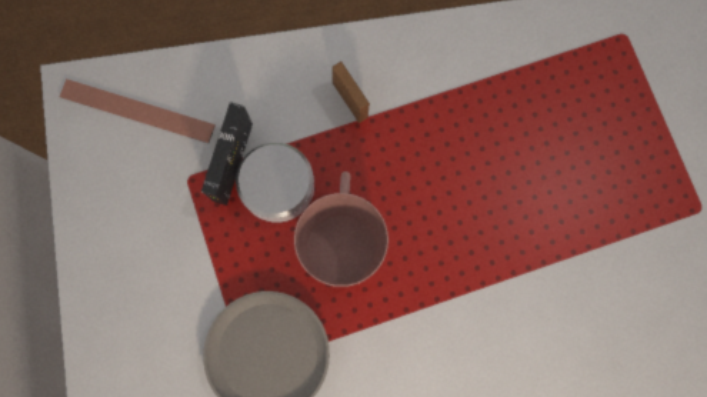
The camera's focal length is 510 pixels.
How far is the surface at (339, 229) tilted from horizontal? around 0°
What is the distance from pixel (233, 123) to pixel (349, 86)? around 132 mm
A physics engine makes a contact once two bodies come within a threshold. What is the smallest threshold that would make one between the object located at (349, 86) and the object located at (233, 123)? around 105 mm
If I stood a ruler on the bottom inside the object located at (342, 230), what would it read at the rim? around 83 mm
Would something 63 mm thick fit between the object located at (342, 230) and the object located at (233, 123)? yes
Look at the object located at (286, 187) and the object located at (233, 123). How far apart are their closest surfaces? around 7 mm
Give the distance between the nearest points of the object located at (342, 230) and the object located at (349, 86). around 75 mm
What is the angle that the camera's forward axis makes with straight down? around 13°
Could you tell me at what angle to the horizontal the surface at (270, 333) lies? around 0°
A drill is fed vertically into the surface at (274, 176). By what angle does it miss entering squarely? around 0°
